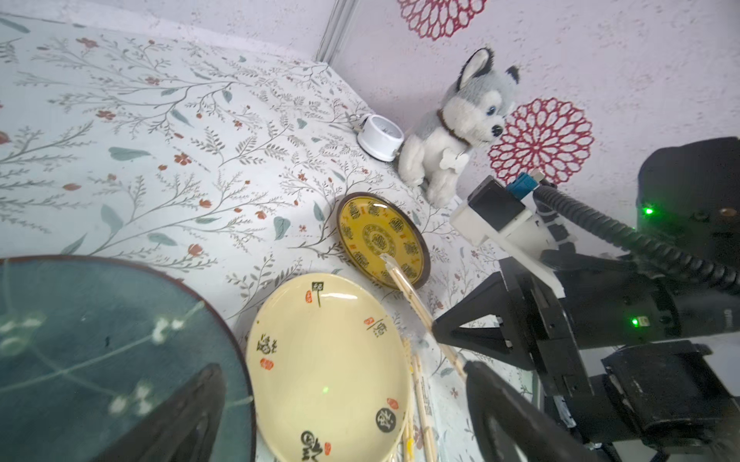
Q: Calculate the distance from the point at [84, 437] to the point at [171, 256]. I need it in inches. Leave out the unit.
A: 4.5
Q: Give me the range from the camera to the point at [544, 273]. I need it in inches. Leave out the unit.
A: 7.2
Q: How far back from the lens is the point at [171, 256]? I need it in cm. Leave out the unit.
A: 21.6
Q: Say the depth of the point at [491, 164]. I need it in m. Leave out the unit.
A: 0.579
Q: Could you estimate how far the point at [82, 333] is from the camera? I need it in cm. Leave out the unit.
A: 15.2
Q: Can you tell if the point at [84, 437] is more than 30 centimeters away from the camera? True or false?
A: false
